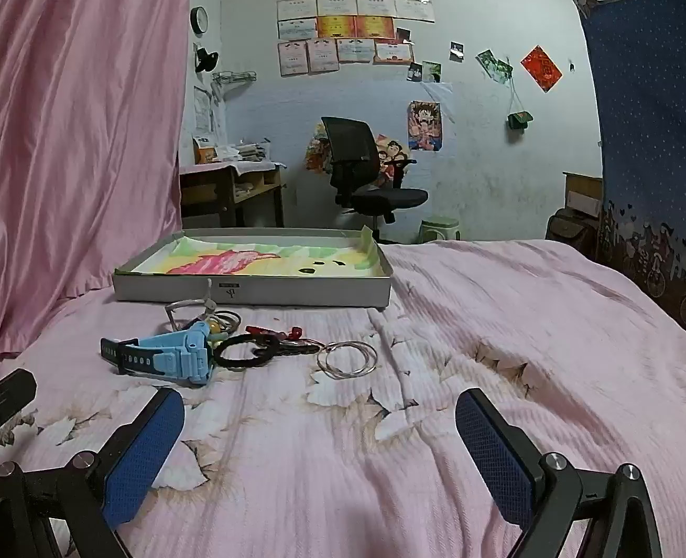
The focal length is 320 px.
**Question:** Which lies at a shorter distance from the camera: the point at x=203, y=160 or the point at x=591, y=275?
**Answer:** point at x=591, y=275

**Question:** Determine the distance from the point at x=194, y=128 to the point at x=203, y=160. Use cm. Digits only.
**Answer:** 21.5

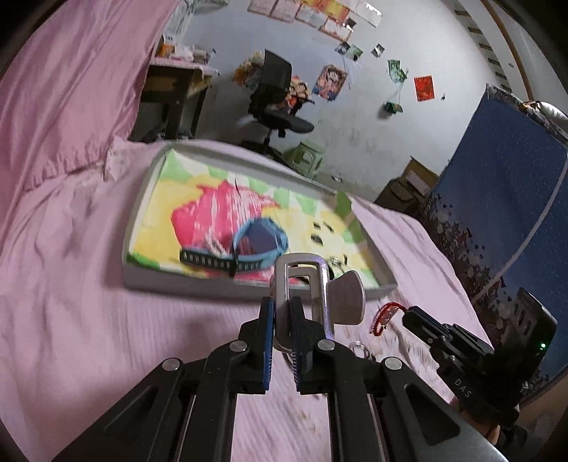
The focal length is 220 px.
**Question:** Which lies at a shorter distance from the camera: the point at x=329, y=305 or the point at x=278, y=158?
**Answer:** point at x=329, y=305

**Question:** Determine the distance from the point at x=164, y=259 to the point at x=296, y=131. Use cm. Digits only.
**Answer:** 155.5

